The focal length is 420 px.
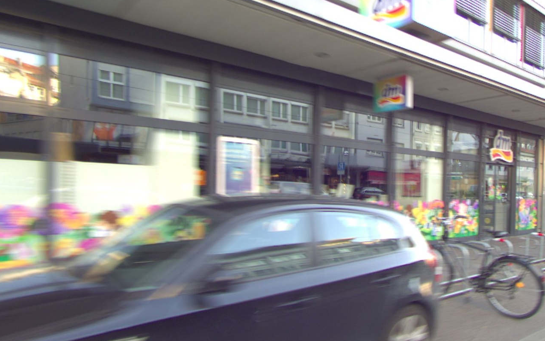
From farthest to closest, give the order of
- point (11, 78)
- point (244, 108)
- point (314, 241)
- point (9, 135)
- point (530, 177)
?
point (9, 135), point (530, 177), point (244, 108), point (11, 78), point (314, 241)

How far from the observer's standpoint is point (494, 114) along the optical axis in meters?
11.1

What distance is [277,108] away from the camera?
360 inches

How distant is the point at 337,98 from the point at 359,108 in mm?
599

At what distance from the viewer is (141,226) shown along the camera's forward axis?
131 inches

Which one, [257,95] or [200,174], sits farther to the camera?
[257,95]

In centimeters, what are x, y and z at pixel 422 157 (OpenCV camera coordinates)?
(370, -31, 1013)

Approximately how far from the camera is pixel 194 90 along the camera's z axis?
659 cm

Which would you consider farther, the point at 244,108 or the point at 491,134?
the point at 491,134

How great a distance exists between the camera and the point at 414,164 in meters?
10.3

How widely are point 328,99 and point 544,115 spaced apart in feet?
24.8

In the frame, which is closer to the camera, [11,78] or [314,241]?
[314,241]

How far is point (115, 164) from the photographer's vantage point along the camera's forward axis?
5933 mm

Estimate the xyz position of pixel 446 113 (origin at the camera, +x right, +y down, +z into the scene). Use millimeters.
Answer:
(4268, -1360, 10074)

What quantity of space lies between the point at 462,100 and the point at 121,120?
25.8ft

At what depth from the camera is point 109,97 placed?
849 cm

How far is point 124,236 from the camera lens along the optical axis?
3317 millimetres

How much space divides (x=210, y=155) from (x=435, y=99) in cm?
576

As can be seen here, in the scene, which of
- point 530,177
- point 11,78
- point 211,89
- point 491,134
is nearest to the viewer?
point 211,89

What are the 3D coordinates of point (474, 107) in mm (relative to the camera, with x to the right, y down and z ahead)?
(5228, -1585, 10581)

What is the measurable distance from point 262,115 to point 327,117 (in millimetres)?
1457

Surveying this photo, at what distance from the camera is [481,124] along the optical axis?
1103 cm

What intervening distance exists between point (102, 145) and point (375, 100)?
7.83 meters
